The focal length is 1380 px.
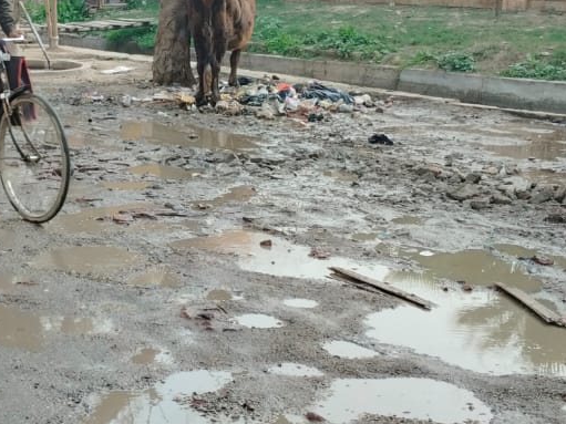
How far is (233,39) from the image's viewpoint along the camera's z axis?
15048 mm

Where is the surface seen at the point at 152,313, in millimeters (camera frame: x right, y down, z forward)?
(-600, 469, 6345)

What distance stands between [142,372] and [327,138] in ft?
23.1

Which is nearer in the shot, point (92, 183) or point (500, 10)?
point (92, 183)

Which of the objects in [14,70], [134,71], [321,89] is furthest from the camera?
[134,71]

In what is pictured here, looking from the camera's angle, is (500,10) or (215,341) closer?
(215,341)

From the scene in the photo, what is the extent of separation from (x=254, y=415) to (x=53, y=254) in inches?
109

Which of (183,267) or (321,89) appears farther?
(321,89)

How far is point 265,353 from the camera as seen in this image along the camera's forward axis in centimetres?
580

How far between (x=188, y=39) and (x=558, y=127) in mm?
4927

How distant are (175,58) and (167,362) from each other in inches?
437

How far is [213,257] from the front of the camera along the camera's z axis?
7.51 m

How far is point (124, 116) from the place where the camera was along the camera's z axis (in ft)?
45.2

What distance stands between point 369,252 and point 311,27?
14.1m

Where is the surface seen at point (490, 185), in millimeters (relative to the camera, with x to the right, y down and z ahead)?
(1421, -187, 9855)

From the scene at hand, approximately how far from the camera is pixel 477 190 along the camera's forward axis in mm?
9589

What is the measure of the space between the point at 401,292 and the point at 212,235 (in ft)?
5.30

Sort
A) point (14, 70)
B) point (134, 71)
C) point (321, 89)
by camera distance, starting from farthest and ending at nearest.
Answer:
point (134, 71), point (321, 89), point (14, 70)

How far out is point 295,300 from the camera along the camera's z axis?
6666 mm

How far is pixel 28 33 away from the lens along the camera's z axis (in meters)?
24.5

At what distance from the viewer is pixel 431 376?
18.4 feet

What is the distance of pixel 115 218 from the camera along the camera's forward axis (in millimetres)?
8503

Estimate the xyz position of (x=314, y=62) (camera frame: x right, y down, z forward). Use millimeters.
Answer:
(391, -1939, 18094)
